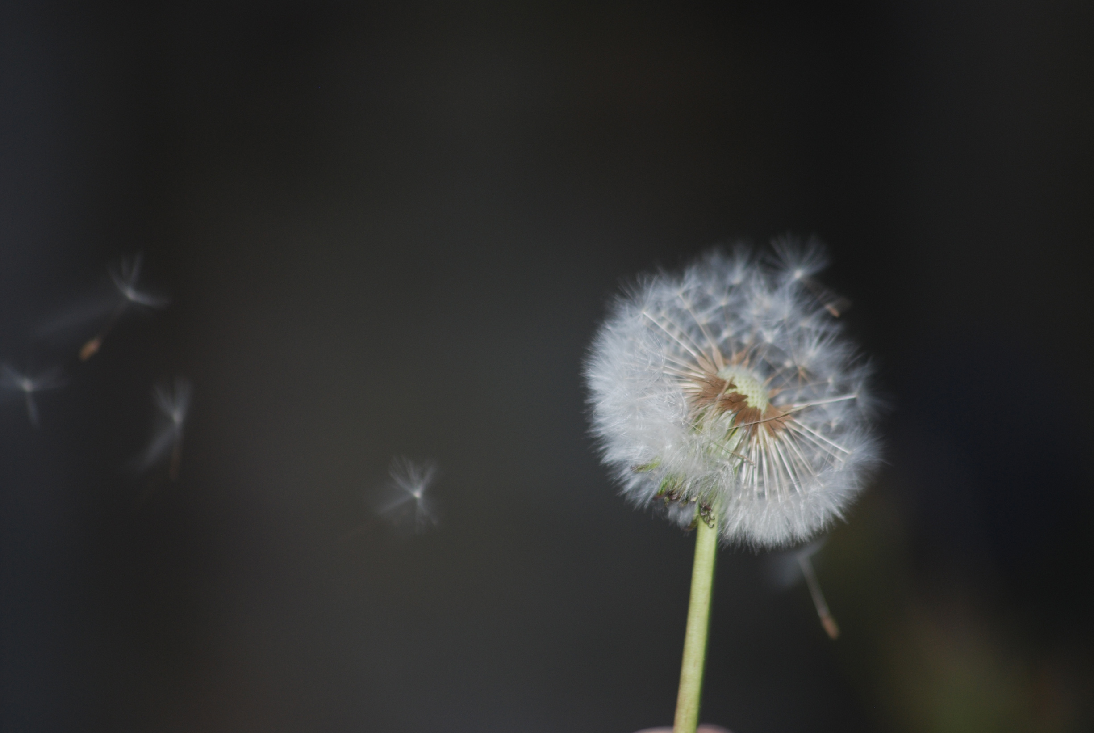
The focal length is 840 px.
Measure the dandelion seed with pappus seen at 125,300 for me, longest side. Measure in cm.
Answer: 1.6
What's the grasp width for the dandelion seed with pappus seen at 125,300 (cm)?
Answer: 0.8
How far is the dandelion seed with pappus seen at 125,300 from where the picture was taken (cm)?
Answer: 11.3
